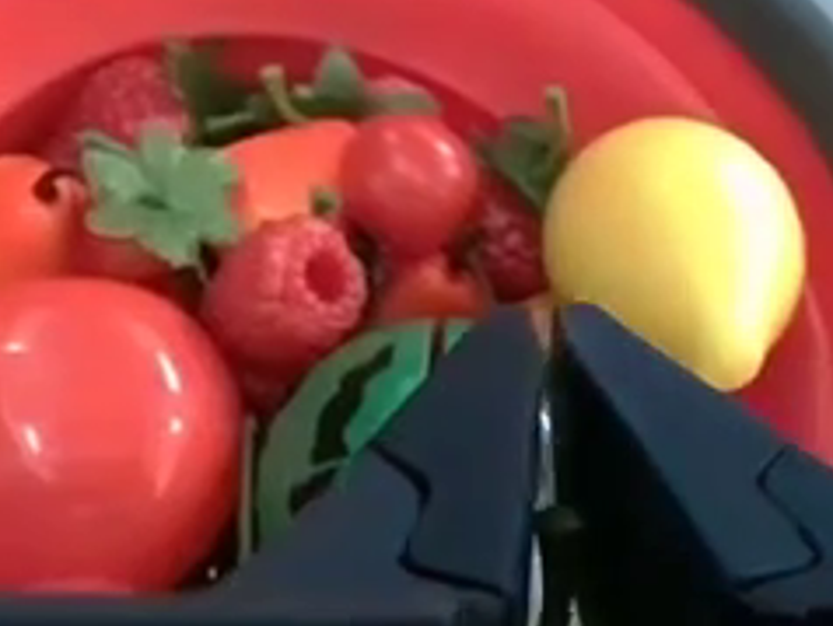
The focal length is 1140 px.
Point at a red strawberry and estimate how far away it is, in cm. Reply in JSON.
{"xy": [288, 295], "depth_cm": 17.3}
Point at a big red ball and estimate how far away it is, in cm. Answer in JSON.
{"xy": [61, 421], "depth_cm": 15.8}
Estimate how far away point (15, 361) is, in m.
0.162
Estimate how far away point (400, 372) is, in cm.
16.3
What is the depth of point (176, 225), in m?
0.181
